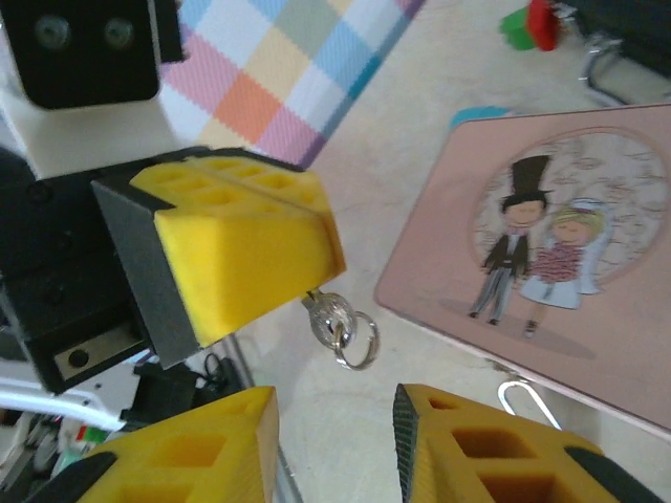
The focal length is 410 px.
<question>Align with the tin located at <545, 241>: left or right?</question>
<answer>right</answer>
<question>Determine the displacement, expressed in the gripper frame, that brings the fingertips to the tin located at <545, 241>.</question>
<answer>13.2 cm right, then 3.4 cm down, then 16.5 cm forward</answer>
